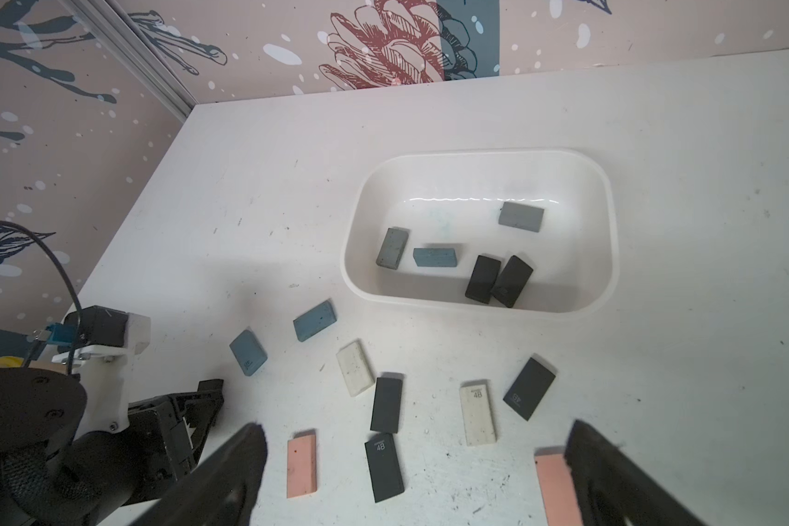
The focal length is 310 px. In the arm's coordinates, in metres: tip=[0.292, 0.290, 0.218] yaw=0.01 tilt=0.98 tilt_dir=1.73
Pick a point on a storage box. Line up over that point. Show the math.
Storage box: at (607, 216)
Going straight down, the gripper lands at: (466, 444)
Error right in the image ≈ 0.138 m
Error up in the image ≈ 0.162 m
Image right, in the arm's axes = (cos(yaw), sin(yaw)) = (cos(0.01), sin(0.01)) = (1.000, 0.010)
Image up, in the arm's axes = (-sin(yaw), cos(yaw)) = (-0.010, 1.000)
Move = error right × image right + error up × image up = 0.138 × (1.000, 0.010) + 0.162 × (-0.010, 1.000) = (0.136, 0.163) m
New position = tip + move = (0.292, 0.290) + (0.136, 0.163) = (0.428, 0.453) m
Distance to move = √(0.136² + 0.163²) = 0.212 m
Lined up before moving (within 0.02 m)? 0.212 ≥ 0.02, so no
